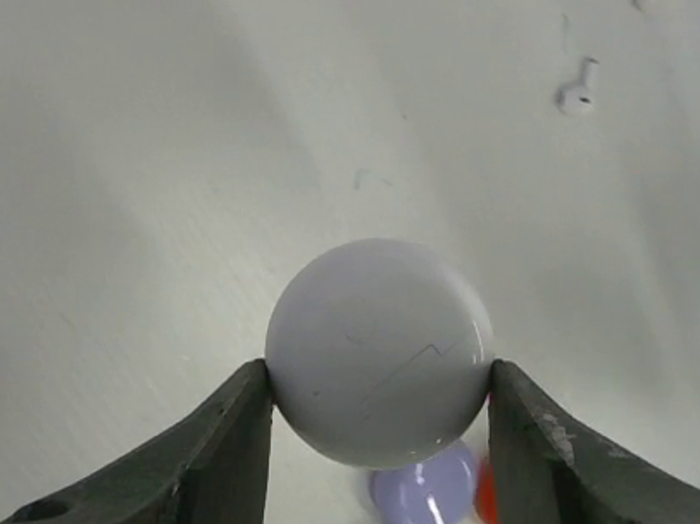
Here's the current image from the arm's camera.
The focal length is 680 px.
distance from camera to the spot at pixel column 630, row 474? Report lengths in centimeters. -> About 8cm from the camera.
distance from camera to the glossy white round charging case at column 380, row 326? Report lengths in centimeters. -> About 13cm from the camera.
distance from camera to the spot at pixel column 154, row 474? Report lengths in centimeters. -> About 9cm from the camera.
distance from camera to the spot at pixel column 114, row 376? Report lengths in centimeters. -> About 24cm from the camera.
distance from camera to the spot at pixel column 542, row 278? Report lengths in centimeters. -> About 33cm from the camera.
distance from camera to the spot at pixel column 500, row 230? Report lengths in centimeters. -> About 31cm from the camera.
